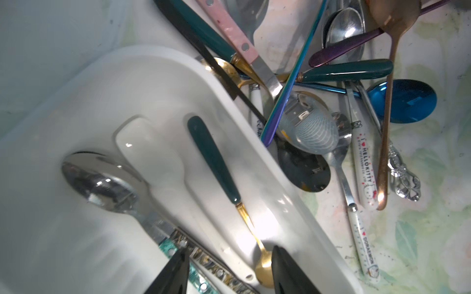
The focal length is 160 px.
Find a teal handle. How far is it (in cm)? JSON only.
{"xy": [200, 134], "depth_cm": 14.8}
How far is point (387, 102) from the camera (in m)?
0.156
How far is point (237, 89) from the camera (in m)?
0.151
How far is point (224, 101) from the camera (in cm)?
9.3
